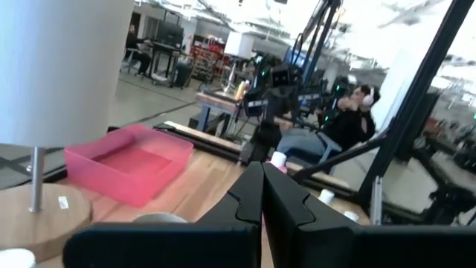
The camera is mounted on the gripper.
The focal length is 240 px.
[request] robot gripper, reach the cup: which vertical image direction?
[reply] down
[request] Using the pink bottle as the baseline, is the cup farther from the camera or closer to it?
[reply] closer
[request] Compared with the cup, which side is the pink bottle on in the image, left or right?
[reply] right
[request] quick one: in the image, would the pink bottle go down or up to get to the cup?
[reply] down
